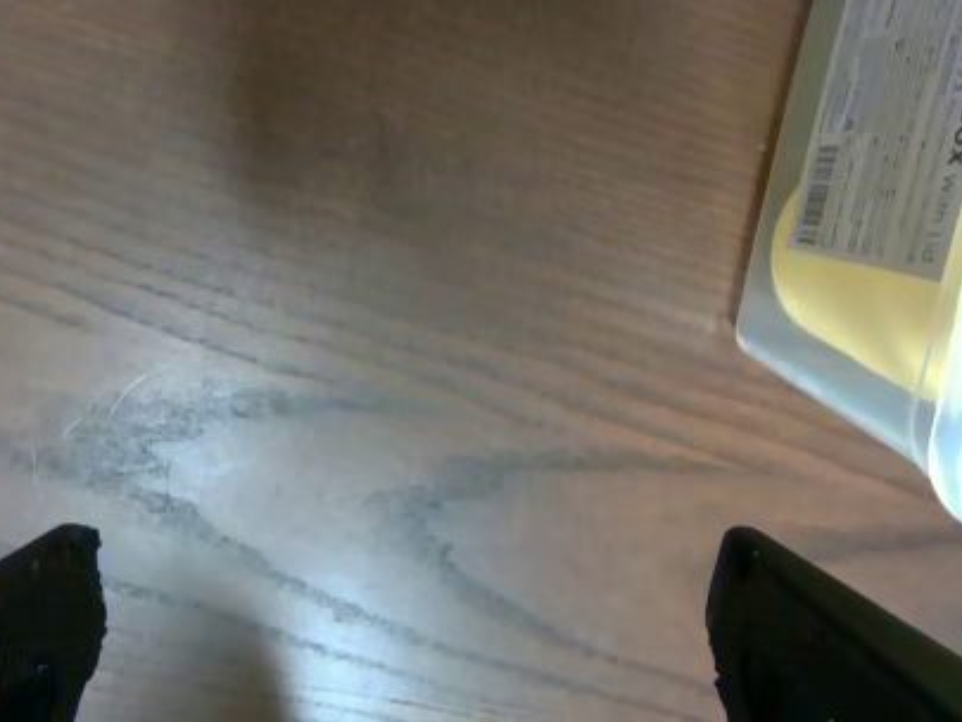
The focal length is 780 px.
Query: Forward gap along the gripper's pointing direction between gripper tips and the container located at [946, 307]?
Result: roughly 1.9 in
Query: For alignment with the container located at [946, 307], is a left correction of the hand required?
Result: no
